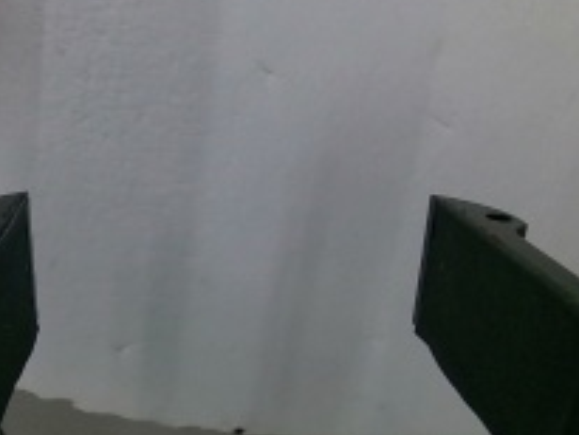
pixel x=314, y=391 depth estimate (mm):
176
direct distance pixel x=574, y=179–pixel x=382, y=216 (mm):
45
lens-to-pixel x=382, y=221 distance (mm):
162
